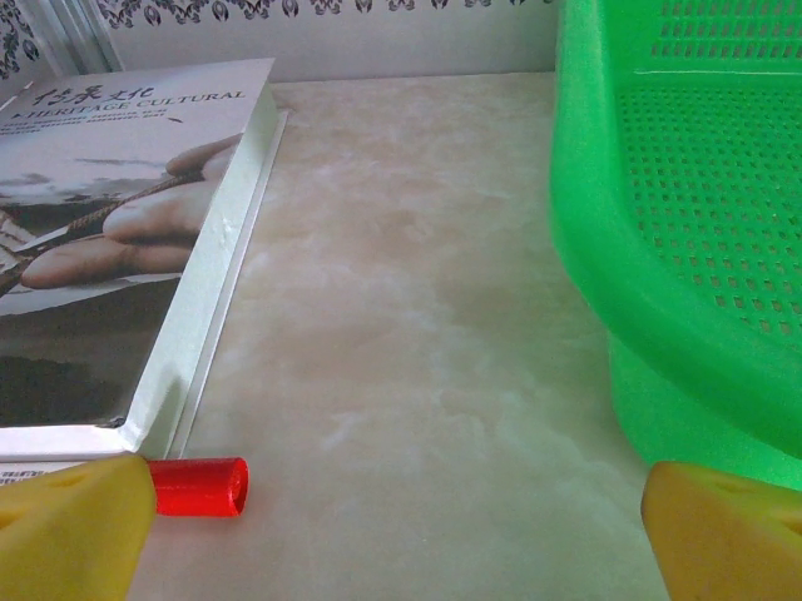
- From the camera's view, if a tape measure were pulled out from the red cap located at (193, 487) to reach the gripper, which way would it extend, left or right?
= right
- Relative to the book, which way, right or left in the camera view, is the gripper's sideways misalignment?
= right
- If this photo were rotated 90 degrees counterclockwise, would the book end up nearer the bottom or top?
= bottom
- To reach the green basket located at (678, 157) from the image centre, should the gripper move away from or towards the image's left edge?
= away from
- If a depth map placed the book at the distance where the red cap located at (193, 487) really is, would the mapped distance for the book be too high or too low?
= too low
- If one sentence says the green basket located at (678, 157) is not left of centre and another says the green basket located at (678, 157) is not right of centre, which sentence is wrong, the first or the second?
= the second
